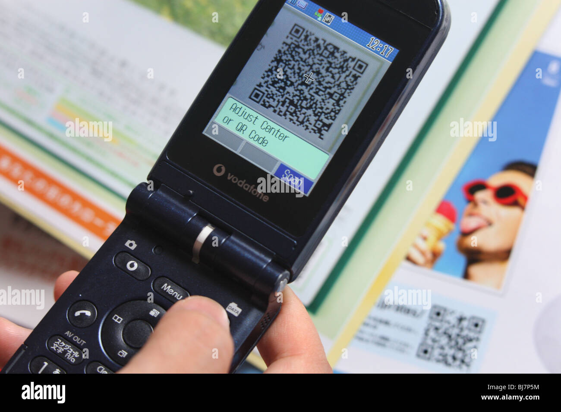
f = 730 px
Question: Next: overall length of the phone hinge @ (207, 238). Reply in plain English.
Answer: Lengthwise, the phone hinge @ (207, 238) comes in at around 4.8 cm.

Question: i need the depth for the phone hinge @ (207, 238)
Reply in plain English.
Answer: In camera coordinates, the phone hinge @ (207, 238) has a depth of 19.6 cm.

